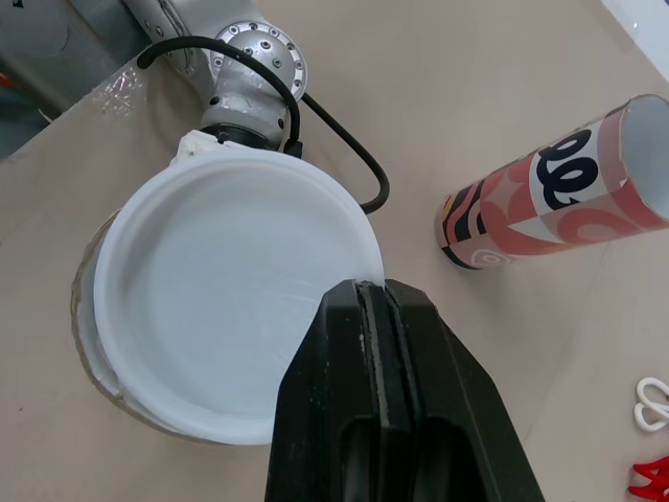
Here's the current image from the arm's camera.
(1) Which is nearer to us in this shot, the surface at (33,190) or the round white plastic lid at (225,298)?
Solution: The round white plastic lid at (225,298) is closer.
